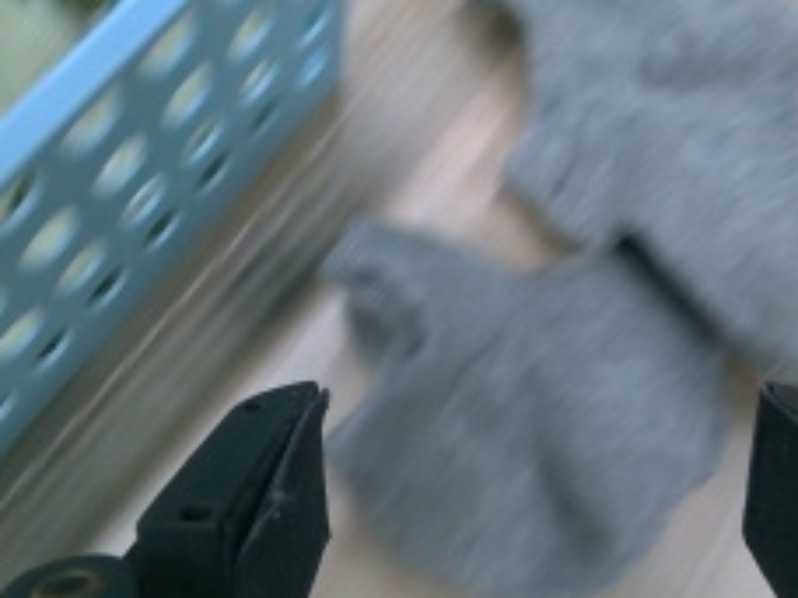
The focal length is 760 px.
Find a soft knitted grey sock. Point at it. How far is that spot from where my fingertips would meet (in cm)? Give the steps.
Where the fingertips would meet: at (527, 439), depth ≈ 11.4 cm
Soft knitted grey sock: at (526, 445), depth ≈ 14.8 cm
Ahead = object depth − fingertip depth = 14.8 − 11.4 = 3.4 cm
Right of the fingertips ≈ 0.3 cm
Down from the fingertips ≈ 0.4 cm
Distance = √(ahead² + right² + down²) = √(3.4² + 0.3² + 0.4²) = 3.4 cm
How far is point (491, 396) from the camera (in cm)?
14.4
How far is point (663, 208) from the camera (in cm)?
17.2
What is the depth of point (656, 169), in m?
0.179
